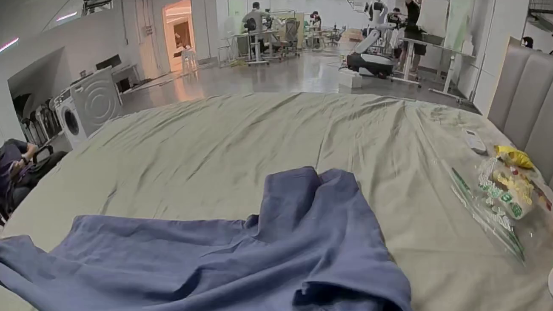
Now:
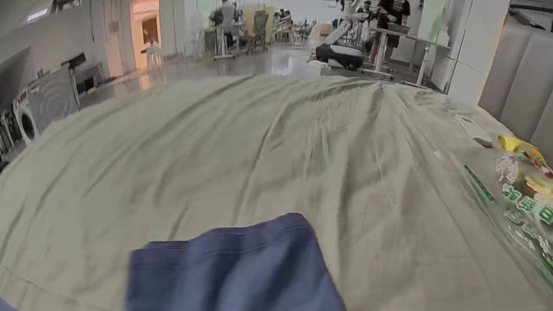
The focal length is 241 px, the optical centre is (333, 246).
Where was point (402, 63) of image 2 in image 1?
[430, 70]
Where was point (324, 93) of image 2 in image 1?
[359, 112]
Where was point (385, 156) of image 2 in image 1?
[400, 162]
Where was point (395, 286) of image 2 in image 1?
[399, 230]
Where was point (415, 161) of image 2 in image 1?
[420, 166]
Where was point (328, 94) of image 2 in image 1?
[361, 113]
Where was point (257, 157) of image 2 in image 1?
[317, 160]
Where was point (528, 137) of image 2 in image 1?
[524, 143]
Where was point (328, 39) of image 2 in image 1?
[358, 47]
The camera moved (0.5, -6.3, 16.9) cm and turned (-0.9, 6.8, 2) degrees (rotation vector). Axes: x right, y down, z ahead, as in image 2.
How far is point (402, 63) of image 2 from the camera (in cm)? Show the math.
In image 1: (430, 70)
Lens distortion: too large to triangulate
Depth by eye ~ 385.8 cm
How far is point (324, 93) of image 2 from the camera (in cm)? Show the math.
In image 1: (359, 112)
Lens distortion: too large to triangulate
Depth by eye ~ 48.3 cm
